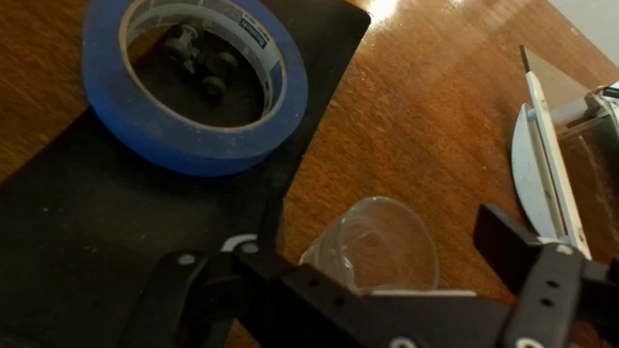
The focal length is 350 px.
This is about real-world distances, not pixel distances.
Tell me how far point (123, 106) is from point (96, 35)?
35mm

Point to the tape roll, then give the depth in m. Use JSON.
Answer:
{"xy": [193, 144], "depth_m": 0.151}

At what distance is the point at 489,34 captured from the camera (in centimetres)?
43.1

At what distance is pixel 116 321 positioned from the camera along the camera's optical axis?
0.422 feet

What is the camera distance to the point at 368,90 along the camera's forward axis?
28.7cm

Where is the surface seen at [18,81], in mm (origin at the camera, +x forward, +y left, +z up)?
(171, 142, 45)

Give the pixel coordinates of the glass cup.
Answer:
(387, 241)

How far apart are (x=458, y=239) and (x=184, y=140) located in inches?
8.35

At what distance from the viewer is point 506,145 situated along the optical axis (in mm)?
351

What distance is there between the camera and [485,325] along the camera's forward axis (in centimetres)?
8.5

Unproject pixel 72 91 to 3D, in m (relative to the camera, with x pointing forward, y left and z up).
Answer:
(0.182, 0.123, 0.043)

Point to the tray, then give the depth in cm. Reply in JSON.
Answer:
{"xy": [144, 207], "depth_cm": 16.0}

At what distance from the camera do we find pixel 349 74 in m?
0.283

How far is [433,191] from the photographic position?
0.276 meters

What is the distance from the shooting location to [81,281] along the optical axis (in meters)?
0.132

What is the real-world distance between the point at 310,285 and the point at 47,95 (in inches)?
6.67

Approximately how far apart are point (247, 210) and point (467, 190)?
199 millimetres

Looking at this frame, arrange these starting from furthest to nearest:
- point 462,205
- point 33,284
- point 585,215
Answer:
point 585,215 → point 462,205 → point 33,284

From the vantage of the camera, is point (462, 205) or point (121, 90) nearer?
point (121, 90)

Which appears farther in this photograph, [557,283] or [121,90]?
[121,90]
